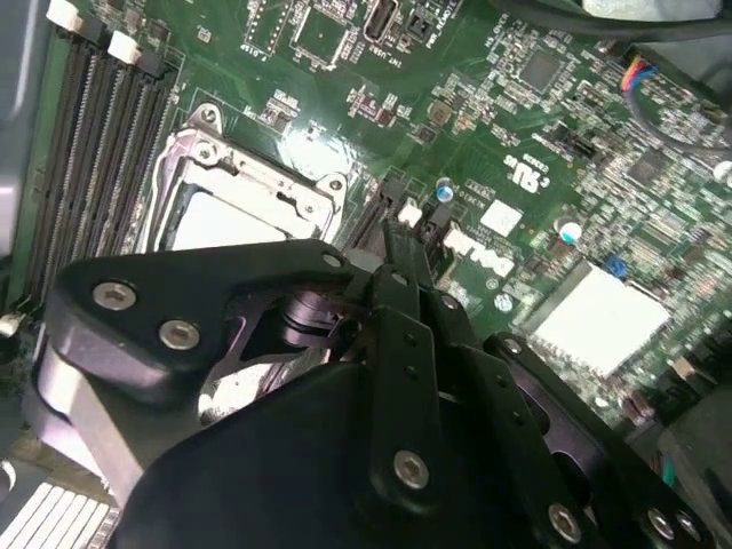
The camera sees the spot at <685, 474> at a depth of 0.191 m.
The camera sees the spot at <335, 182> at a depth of 0.186 m.
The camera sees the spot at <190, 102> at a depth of 0.174 m.
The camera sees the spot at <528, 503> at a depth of 0.067 m.
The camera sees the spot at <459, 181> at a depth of 0.183 m.
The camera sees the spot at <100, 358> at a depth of 0.068 m.
